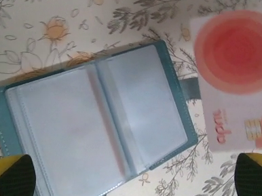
[request] How far is the pink-and-red card at pixel 246,76 from the end effector fingertips (cm)?
[reply] 10.0 cm
[request] Which way should the end effector shift to line up with the card holder at pixel 93,123, left or right?
[reply] Left
[request] What's the depth of the card holder at pixel 93,123 in this frame (cm)?
[reply] 20.2 cm
